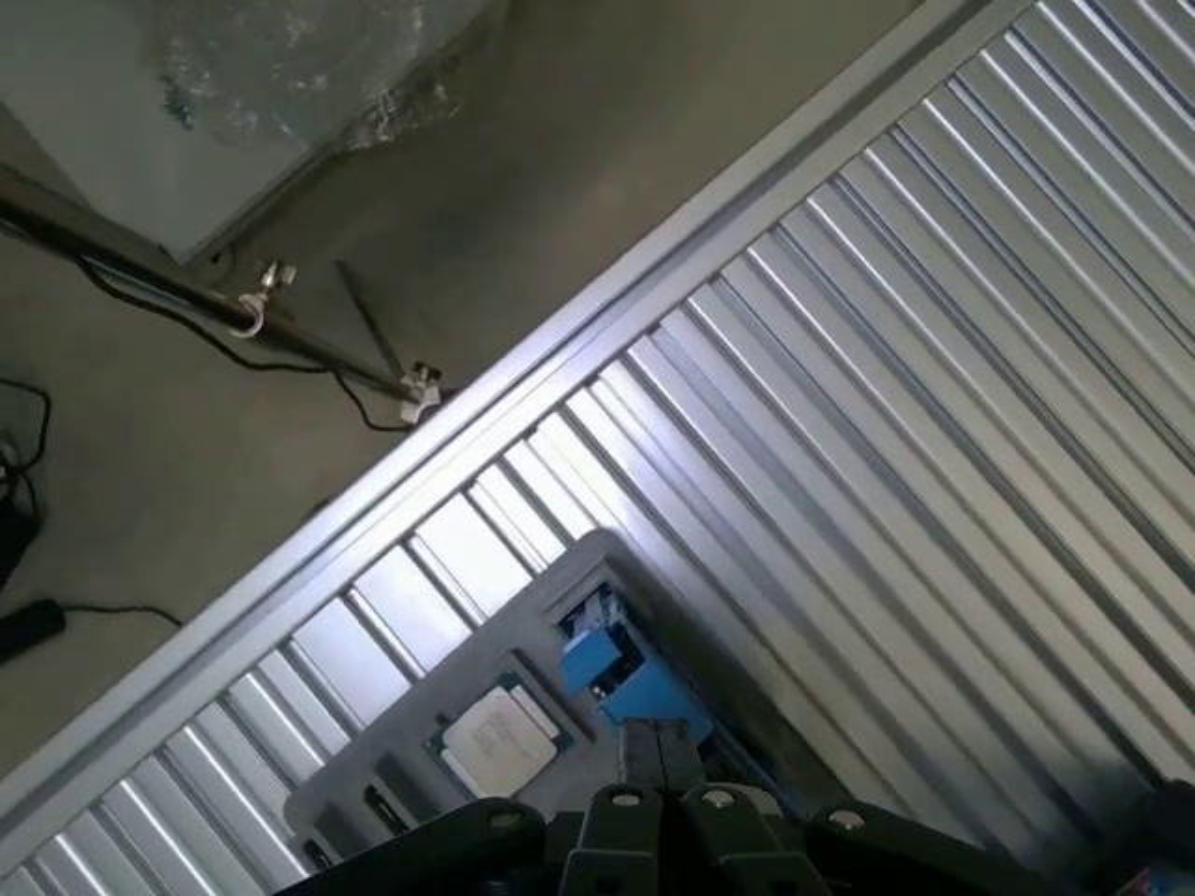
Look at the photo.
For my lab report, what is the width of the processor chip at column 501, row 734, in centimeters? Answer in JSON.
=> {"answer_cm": 4.9}
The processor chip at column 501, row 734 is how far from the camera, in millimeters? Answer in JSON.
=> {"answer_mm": 331}
